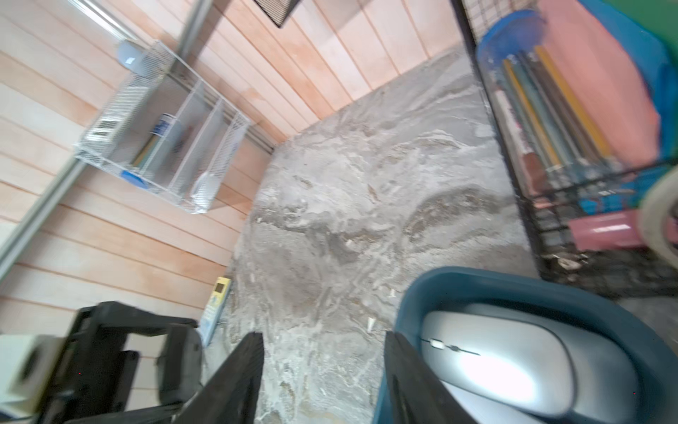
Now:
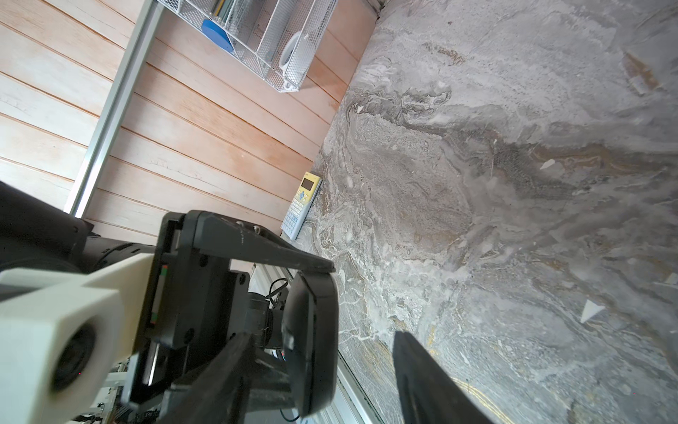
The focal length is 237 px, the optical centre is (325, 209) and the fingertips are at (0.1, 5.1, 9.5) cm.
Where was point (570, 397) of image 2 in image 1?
[369, 385]
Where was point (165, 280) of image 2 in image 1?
[73, 351]
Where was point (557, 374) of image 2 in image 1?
[363, 373]
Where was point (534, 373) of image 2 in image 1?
[354, 380]
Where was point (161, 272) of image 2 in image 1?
[69, 347]
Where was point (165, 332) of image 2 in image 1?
[66, 387]
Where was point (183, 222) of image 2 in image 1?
[92, 311]
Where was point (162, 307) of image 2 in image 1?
[67, 371]
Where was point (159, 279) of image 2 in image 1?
[66, 352]
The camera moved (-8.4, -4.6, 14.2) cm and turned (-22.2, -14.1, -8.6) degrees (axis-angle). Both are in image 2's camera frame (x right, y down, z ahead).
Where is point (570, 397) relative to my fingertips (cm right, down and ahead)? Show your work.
Match in image 1: (369, 385)
Lens distortion: small
Without the rotation = (369, 385) rotated by (22.2, 14.1, 8.6) degrees = (402, 283)
Shift in x = 402 - 570 = -168 px
Pixels from centre = 402 - 325 = 77 px
Depth = (focal length * move right - pixels from centre * move ahead) / shift = (237 * (-8.4) - 77 * 14.2) / (-168) = (-1990.8 - 1093.4) / (-168) = -3084.2 / (-168) = 18.4 cm
Right of the camera ≈ 19.1 cm
Down from the camera ≈ 13.7 cm
Offset = (right, down, depth) - fingertips = (19.1, 13.7, 18.4) - (0.1, 5.1, 9.5) = (19.0, 8.6, 8.9) cm
Between the fingers? no
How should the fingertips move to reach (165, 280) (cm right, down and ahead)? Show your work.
Match in image 1: (73, 351)
Lens distortion: small, but non-square pixels can throw off triangulation
Depth by eye ≈ 12.8 cm
Right of the camera ≈ -8.6 cm
Down from the camera ≈ 3.6 cm
Offset = (right, down, depth) - fingertips = (-8.6, 3.6, 12.8) - (0.1, 5.1, 9.5) = (-8.7, -1.5, 3.3) cm
Between the fingers? no
